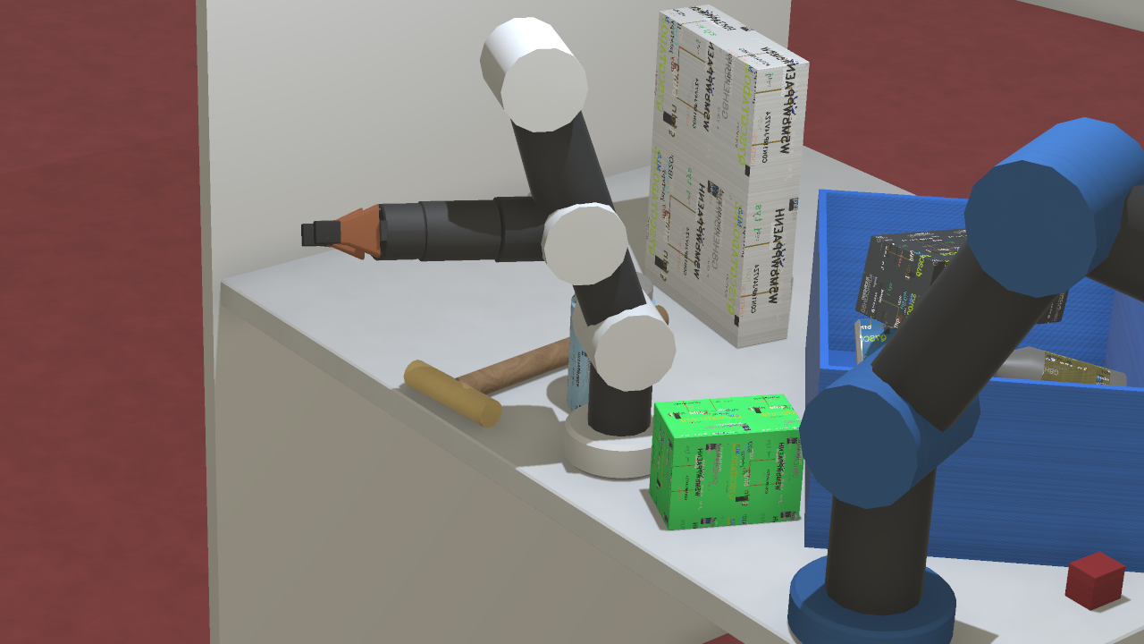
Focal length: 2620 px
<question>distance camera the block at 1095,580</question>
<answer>approx. 215 cm</answer>
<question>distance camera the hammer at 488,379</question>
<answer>approx. 247 cm</answer>
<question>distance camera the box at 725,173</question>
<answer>approx. 256 cm</answer>
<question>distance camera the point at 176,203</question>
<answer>approx. 468 cm</answer>
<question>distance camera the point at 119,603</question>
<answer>approx. 344 cm</answer>
